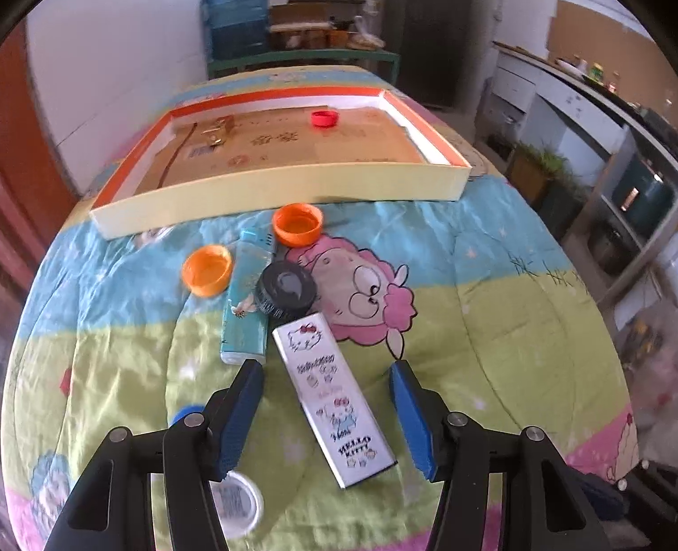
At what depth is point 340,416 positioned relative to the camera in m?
0.098

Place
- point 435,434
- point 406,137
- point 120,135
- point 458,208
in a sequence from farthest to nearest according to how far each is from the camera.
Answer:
point 120,135
point 406,137
point 458,208
point 435,434

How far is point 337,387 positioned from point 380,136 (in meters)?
0.253

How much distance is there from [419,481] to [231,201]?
19.5 centimetres

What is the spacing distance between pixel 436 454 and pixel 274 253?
0.425ft

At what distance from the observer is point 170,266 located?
152 millimetres

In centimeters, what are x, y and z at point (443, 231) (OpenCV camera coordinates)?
(7.4, -3.2, 18.4)

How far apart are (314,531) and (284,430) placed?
0.048m

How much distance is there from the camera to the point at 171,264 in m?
0.153

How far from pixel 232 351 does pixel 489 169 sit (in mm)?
302

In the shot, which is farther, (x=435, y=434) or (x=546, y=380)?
(x=546, y=380)

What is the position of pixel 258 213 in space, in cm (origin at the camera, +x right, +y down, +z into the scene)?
(-5.5, -4.3, 18.1)

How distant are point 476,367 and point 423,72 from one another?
93.44 inches

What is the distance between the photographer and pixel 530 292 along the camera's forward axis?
0.156m

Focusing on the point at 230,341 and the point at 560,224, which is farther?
the point at 560,224

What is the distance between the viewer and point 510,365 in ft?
0.409

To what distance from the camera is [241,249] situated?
149 mm

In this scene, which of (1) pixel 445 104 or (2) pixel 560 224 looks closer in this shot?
(2) pixel 560 224

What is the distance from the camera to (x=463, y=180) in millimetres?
193

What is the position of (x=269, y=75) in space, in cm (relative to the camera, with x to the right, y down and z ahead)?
(-15.5, -47.7, 51.0)

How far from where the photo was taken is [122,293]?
0.137m

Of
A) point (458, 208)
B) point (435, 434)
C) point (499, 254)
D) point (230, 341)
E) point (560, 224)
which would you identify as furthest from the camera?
point (560, 224)

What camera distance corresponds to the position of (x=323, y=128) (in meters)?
0.268
